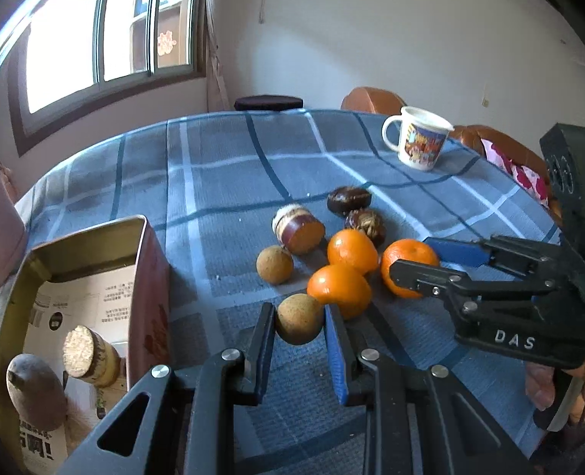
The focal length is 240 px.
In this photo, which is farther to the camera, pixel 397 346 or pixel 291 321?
pixel 397 346

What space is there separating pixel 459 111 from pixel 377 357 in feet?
9.761

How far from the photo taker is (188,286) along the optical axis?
156mm

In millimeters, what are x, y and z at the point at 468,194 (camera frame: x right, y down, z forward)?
(290, -76, 305)

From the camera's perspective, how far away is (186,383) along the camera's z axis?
0.063 m

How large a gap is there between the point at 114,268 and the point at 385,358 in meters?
0.209

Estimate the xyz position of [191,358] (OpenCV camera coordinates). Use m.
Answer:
(-0.060, 0.071, 0.116)

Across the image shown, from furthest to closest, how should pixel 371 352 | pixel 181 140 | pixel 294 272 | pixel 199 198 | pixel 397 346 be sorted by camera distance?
1. pixel 181 140
2. pixel 199 198
3. pixel 294 272
4. pixel 397 346
5. pixel 371 352

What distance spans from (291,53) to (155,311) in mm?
2571

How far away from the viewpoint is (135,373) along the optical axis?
0.070 metres

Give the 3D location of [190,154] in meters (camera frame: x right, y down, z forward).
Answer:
(-0.141, -0.117, 0.293)

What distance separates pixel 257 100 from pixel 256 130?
187.5cm

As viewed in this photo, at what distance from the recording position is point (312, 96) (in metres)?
2.140

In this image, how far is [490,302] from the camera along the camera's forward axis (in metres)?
0.073

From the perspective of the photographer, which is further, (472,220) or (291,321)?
(472,220)

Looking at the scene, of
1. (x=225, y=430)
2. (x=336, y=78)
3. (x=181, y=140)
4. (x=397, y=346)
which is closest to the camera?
(x=225, y=430)

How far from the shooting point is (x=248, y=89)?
214.0cm

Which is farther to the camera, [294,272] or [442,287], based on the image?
[294,272]

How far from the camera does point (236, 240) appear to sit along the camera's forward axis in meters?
0.195

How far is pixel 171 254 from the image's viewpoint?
18.1 centimetres

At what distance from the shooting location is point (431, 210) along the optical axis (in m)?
0.261

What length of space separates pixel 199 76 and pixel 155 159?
2128 mm

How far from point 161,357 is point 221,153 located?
27.1 centimetres
